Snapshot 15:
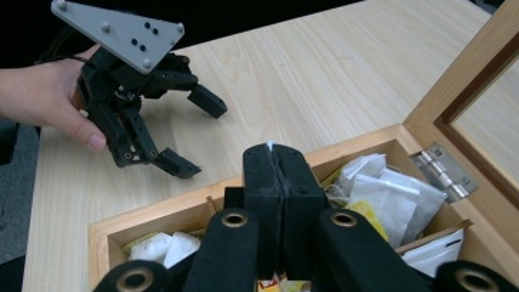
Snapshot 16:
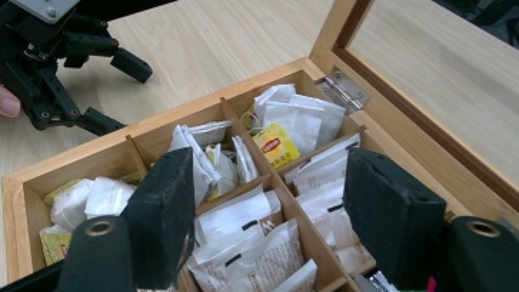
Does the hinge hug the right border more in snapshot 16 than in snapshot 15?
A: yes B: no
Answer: B
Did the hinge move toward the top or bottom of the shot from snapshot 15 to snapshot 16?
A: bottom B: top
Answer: B
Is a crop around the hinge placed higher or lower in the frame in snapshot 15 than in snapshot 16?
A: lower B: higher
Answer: A
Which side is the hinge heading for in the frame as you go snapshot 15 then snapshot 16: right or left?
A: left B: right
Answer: A
